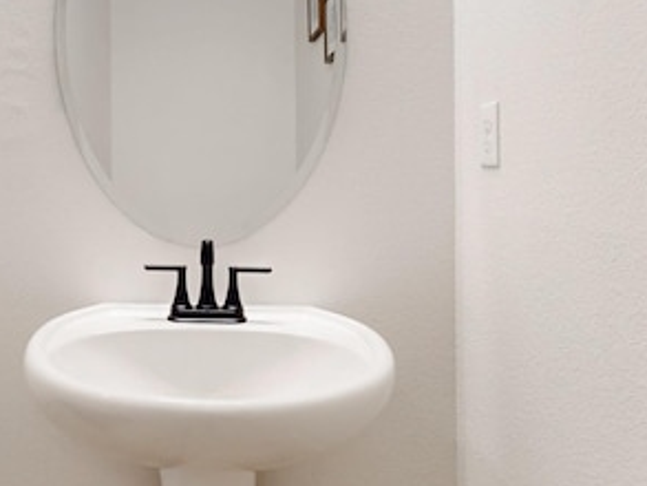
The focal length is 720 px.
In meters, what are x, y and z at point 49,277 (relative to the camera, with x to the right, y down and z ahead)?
(-0.59, 0.08, 1.49)

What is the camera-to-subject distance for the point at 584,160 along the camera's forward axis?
1.08 metres

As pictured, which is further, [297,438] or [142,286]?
[142,286]

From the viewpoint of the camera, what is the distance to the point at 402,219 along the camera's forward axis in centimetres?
159

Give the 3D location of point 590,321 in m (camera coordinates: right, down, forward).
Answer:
(0.36, 0.10, 1.09)

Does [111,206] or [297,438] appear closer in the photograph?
[297,438]

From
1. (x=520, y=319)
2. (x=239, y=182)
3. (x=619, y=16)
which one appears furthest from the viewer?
(x=239, y=182)

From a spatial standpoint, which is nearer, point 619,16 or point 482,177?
point 619,16

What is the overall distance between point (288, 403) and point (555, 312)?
445 millimetres

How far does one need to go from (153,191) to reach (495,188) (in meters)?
0.69

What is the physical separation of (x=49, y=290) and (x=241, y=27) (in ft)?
2.35

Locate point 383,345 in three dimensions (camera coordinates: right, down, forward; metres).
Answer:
(0.10, 0.18, 1.33)

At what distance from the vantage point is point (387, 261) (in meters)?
1.59

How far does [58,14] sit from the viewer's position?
1.45 m

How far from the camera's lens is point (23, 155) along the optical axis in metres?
1.46

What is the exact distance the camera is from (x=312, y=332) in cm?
143

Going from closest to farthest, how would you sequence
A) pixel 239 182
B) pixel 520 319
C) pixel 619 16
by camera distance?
pixel 619 16, pixel 520 319, pixel 239 182

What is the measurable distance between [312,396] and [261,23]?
2.84 feet

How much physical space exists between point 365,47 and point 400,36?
0.26 ft

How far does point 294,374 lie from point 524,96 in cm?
64

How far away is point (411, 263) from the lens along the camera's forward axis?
1.60 metres

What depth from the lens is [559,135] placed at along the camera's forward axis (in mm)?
1149

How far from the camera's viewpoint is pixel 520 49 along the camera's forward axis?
1.27 meters
